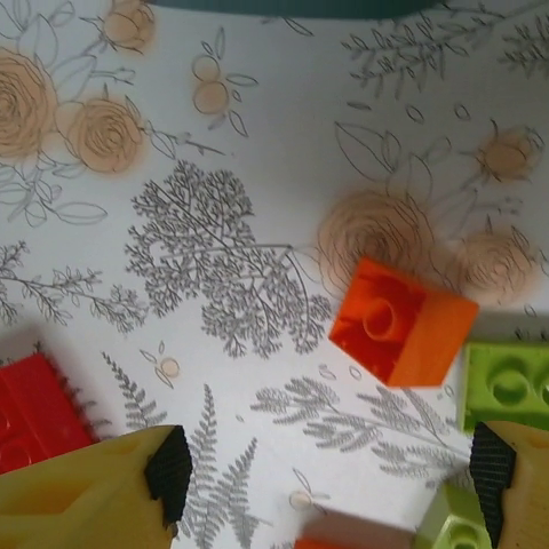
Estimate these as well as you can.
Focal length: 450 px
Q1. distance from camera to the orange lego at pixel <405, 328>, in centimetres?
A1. 13.5 centimetres.

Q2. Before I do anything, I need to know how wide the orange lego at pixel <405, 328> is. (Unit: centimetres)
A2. 4.0 centimetres.

